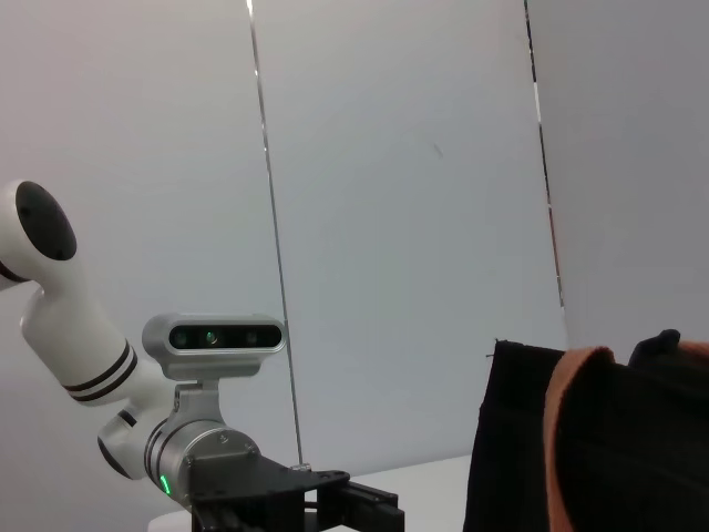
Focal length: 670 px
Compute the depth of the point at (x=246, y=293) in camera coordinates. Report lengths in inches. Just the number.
35.0
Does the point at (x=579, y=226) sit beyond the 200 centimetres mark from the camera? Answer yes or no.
No
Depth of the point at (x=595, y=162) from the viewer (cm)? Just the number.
89.4
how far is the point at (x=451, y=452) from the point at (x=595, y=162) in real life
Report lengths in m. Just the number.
0.445
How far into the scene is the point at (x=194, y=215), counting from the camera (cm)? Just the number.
87.6
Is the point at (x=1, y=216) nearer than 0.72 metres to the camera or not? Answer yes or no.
Yes
